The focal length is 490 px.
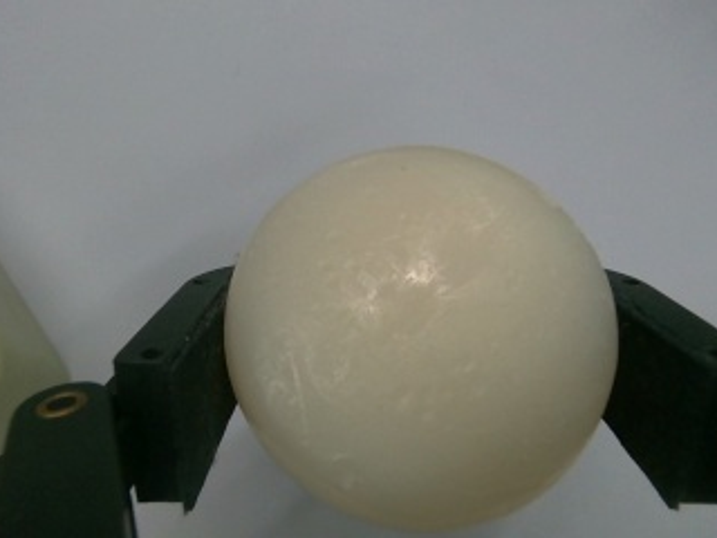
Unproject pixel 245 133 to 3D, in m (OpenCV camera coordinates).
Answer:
(-0.046, -0.055, 0.196)

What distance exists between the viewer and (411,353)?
0.219ft

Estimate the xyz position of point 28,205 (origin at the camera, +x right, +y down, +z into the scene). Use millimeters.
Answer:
(-123, -24, 179)

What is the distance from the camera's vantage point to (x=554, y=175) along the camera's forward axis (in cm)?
19.0

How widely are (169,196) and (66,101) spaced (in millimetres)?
70

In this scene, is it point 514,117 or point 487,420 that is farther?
point 514,117

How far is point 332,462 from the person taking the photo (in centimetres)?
6.6

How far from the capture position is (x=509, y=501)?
0.07 meters

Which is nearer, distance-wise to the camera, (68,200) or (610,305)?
(610,305)

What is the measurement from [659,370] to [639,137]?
16.0 centimetres

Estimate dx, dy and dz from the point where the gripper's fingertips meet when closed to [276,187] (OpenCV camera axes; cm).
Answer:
(-4.0, -3.9, 7.1)

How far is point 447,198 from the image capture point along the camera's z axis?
0.247 ft

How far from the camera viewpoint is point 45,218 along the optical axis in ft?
0.58

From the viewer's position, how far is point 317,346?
0.226 ft

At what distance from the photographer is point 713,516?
0.410 feet

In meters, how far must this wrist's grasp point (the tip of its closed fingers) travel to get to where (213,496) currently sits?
0.08

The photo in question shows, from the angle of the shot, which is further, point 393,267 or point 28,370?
point 28,370

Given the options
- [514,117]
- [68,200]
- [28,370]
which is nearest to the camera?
[28,370]

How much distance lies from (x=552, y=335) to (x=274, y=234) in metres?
0.04

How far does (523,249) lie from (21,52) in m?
0.24

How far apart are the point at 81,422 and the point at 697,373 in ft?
0.27

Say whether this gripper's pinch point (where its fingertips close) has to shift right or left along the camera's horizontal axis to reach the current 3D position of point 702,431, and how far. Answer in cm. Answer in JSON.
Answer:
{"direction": "right", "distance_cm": 3.9}

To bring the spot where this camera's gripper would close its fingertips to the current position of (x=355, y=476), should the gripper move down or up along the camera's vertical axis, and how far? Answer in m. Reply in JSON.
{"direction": "down", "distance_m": 0.020}

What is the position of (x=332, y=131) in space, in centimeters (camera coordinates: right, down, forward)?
(-1.0, -5.6, 19.8)

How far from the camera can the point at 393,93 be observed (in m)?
0.21

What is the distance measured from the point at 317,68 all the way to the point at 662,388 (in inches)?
7.38

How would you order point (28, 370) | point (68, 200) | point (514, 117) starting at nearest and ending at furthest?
point (28, 370), point (68, 200), point (514, 117)
